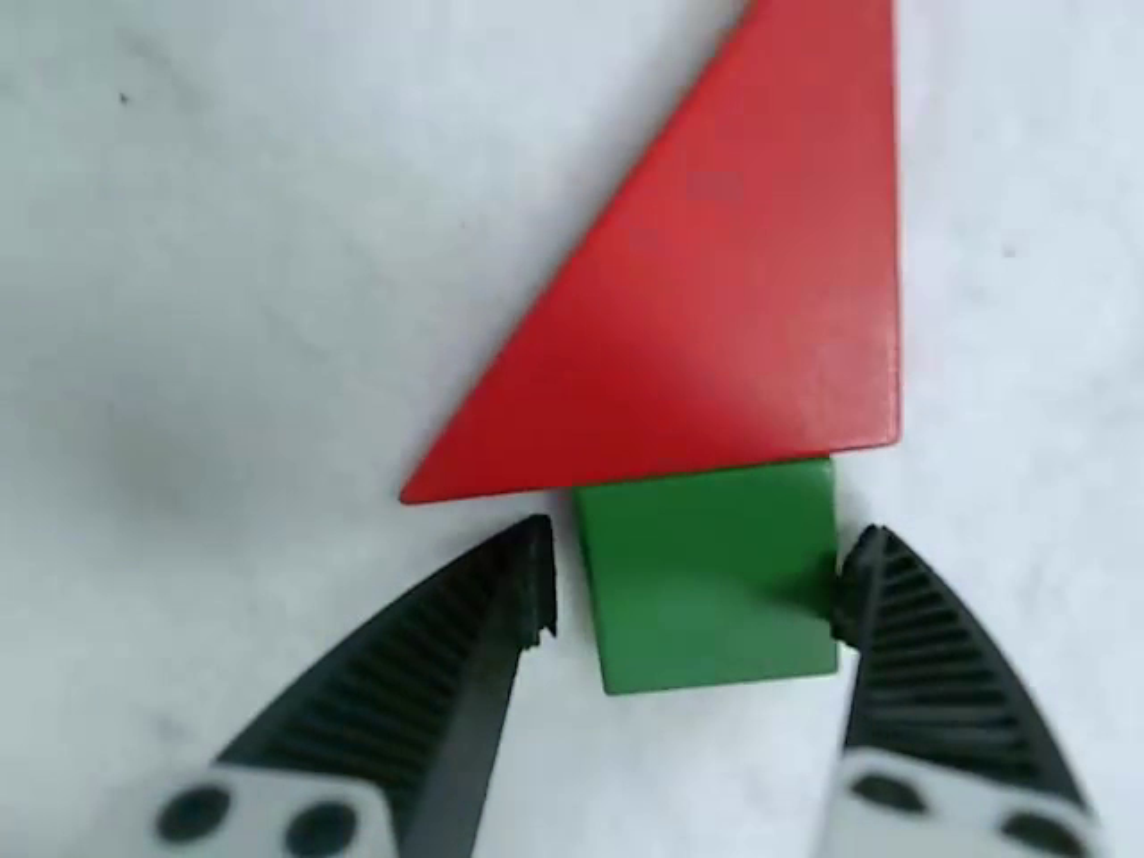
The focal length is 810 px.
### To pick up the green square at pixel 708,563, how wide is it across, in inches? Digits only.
1.3

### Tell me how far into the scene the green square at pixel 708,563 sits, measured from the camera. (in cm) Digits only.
11.3

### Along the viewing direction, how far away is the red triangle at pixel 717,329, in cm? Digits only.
10.2

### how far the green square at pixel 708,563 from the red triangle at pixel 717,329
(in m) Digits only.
0.033

